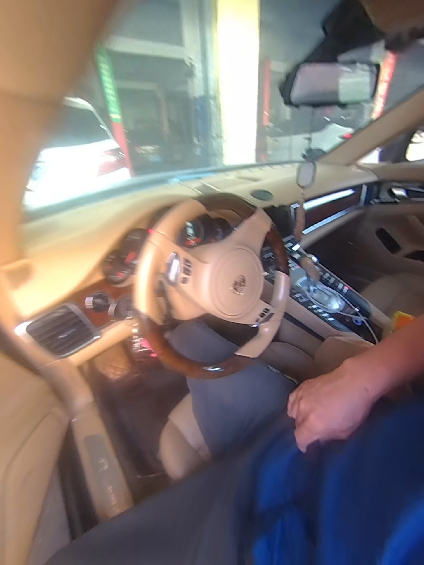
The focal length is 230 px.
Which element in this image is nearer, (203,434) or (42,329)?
(42,329)

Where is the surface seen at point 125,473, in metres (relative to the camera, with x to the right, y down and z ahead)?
(-0.242, 0.535, 0.656)

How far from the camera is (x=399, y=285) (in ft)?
3.462

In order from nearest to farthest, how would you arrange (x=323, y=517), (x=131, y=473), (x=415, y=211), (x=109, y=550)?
(x=323, y=517) → (x=109, y=550) → (x=131, y=473) → (x=415, y=211)

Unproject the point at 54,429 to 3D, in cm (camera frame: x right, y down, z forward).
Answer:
(-41.8, 38.8, 62.1)

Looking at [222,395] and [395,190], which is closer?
[222,395]

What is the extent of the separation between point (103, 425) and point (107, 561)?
434 millimetres

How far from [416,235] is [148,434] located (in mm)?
1443

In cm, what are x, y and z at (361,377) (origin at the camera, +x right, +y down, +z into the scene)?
(21.8, 13.9, 34.2)

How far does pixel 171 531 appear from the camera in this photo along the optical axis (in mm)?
380

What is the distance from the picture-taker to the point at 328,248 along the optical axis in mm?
1391

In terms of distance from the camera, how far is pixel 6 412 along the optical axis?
1.563ft

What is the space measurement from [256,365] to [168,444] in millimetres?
271

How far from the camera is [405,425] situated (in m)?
0.307

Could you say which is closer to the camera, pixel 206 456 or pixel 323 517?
pixel 323 517

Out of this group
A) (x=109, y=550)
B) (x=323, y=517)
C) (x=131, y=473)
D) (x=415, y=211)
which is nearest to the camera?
(x=323, y=517)

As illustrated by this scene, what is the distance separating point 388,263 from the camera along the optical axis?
123.2cm

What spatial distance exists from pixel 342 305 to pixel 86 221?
0.787 m

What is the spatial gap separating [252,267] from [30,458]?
0.652 meters

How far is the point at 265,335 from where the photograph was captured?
54.7cm

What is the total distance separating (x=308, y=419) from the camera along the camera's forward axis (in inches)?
13.60

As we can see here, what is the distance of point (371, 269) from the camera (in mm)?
1296

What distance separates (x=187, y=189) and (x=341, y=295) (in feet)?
2.098
